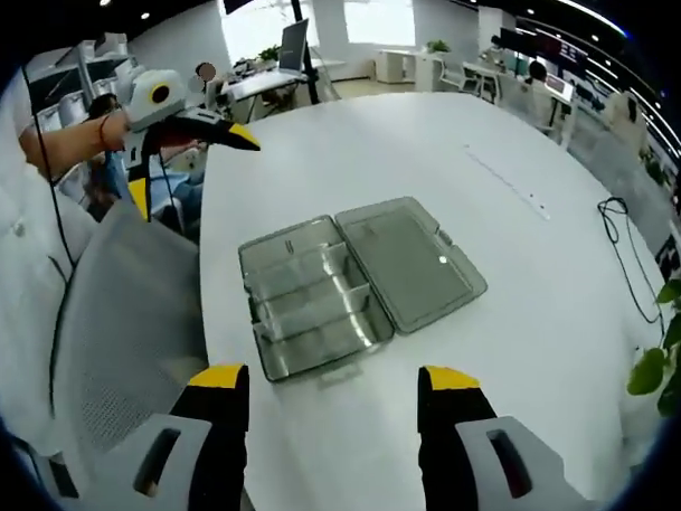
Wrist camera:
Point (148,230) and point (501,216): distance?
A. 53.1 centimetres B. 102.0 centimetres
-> A. 53.1 centimetres
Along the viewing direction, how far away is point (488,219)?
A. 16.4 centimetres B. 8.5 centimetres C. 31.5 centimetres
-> C. 31.5 centimetres
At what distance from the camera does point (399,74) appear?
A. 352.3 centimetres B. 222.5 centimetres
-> A. 352.3 centimetres
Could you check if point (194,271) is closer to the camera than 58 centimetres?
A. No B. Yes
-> B. Yes
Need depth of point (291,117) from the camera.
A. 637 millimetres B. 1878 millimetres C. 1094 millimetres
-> A. 637 millimetres
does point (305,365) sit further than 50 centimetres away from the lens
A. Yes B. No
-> B. No
